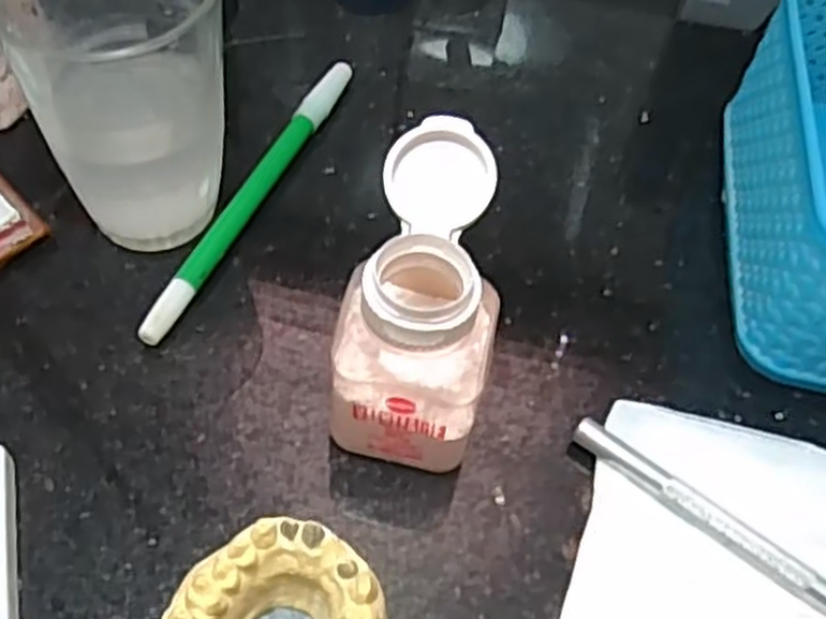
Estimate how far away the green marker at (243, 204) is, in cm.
31.2
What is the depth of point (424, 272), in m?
0.217
